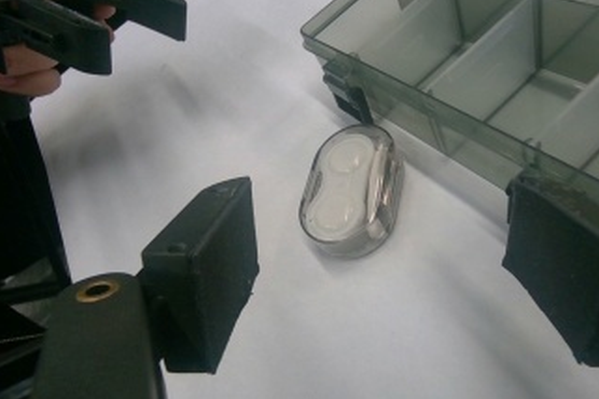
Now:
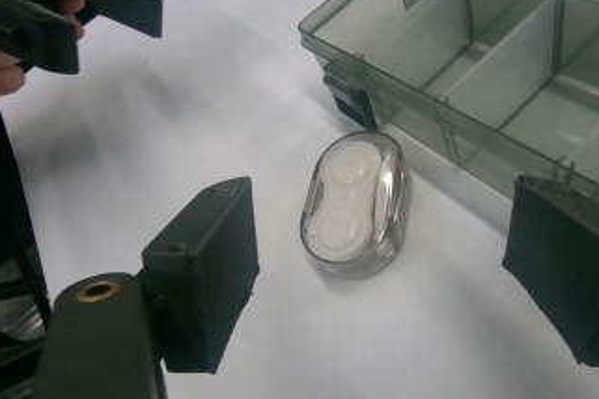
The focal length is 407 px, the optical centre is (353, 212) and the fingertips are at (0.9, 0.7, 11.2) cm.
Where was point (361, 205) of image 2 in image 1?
[355, 191]
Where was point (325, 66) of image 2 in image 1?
[324, 65]
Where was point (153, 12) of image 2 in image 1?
[178, 17]
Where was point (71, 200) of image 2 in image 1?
[99, 196]
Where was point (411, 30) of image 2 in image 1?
[403, 31]
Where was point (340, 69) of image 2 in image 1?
[337, 68]
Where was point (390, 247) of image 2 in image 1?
[381, 228]
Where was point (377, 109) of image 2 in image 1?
[373, 105]
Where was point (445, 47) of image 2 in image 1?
[436, 47]
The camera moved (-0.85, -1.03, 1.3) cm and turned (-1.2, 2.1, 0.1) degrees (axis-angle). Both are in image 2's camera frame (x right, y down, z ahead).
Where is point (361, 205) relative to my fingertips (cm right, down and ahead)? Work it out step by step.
Same point in image 1: (355, 191)
Lens distortion: small
With the camera's turn undone = (355, 191) rotated by (1.2, -2.1, -0.1) degrees = (340, 182)
Parallax in y = 182 − 205 = -23 px
Pixels from centre = 182 − 212 = -30 px
Depth = (focal length × move down − pixels from centre × move ahead) / parallax = (407 × (-1.03) − (-30) × 1.3) / (-23) = (-419.21 − (-39)) / (-23) = -380.21 / (-23) = 16.5 cm
Right of the camera = (x − centre x) × depth / focal length = (361 − 353) × 16.5 / 407 = 0.3 cm
Down from the camera = (y − centre y) × depth / focal length = (205 − 212) × 16.5 / 407 = -0.3 cm
From the fingertips = (right, down, depth) − fingertips = (0.3, -0.3, 16.5) − (0.9, 0.7, 11.2) = (-0.6, -1.0, 5.3) cm
Would closing now pinch that exact spot? no
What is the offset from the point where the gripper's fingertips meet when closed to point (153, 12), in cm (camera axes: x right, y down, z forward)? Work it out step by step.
Same point in image 1: (178, 17)
Lens distortion: small
With the camera's turn undone = (178, 17) rotated by (1.2, -2.1, -0.1) degrees = (158, 3)
Parallax in y = 3 − 12 = -9 px, too small to triangulate
Depth by eye ≈ 22.6 cm
Right of the camera ≈ -11.2 cm
Down from the camera ≈ -11.3 cm
From the fingertips = (right, down, depth) − fingertips = (-11.2, -11.3, 22.6) − (0.9, 0.7, 11.2) = (-12.1, -12.0, 11.4) cm
Would closing now pinch that exact spot? no
